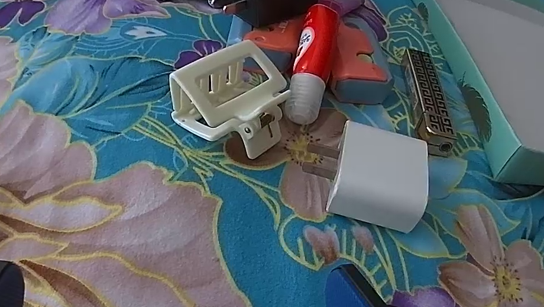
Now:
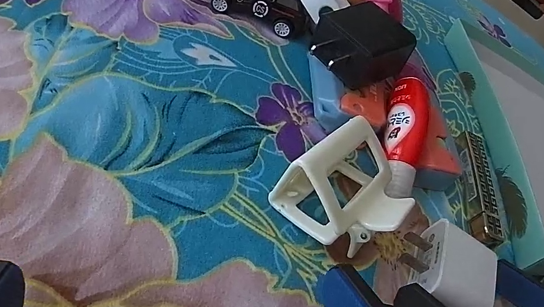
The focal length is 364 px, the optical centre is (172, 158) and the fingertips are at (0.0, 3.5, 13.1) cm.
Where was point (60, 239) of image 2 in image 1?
[20, 161]
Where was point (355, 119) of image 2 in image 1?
[241, 43]
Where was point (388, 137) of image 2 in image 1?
[295, 58]
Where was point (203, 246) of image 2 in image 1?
[116, 156]
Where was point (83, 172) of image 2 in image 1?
[41, 119]
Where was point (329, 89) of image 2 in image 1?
[236, 32]
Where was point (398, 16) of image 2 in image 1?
out of view
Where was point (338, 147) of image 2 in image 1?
[211, 63]
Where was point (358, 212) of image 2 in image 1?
[235, 109]
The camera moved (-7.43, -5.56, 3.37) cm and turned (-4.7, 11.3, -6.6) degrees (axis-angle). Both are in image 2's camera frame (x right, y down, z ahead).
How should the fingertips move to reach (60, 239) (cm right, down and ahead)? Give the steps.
In image 1: (20, 161)
Lens distortion: small
Corrected for the turn = (20, 161) rotated by (4.7, -11.3, 6.6) degrees = (-72, 106)
Parallax in y = 106 - 239 = -133 px
Pixels from centre = 106 - 158 = -52 px
Depth = (focal length * move down - pixels from centre * move ahead) / parallax = (364 * (-5.56) - (-52) * 3.37) / (-133) = (-2023.84 - (-175.24)) / (-133) = -1848.6 / (-133) = 13.9 cm
Right of the camera ~ -4.5 cm
Down from the camera ~ 3.2 cm
Offset = (right, down, depth) - fingertips = (-4.5, 3.2, 13.9) - (0.0, 3.5, 13.1) = (-4.5, -0.3, 0.8) cm
Between the fingers? maybe
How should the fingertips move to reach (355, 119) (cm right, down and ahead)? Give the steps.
In image 1: (241, 43)
Lens distortion: too large to triangulate
Depth ~ 14.6 cm
Right of the camera ~ 8.1 cm
Down from the camera ~ -1.7 cm
Offset = (right, down, depth) - fingertips = (8.1, -1.7, 14.6) - (0.0, 3.5, 13.1) = (8.1, -5.2, 1.5) cm
Between the fingers? no
